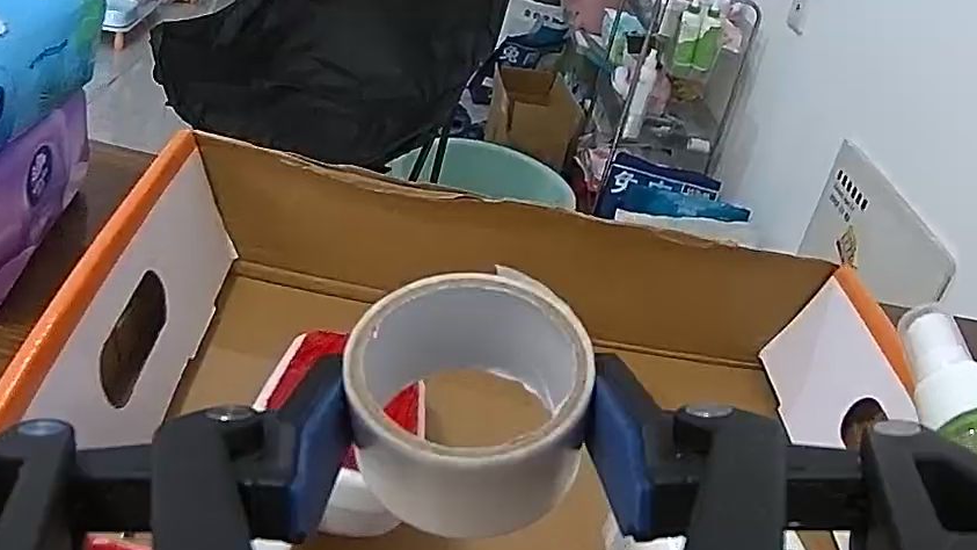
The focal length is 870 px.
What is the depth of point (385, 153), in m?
1.392
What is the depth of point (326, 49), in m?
1.617
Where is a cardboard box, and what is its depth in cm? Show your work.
Position in the image: (537, 117)
Opposite edges: (494, 96), (578, 130)
Size in the image = sqrt((578 - 494)**2 + (130 - 96)**2) = 91 px
Actual size ~ 23.0 cm
Distance = focal length * actual size / size in the image = 870 * 23.0 / 91 = 219.9 cm
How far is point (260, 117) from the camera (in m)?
1.450
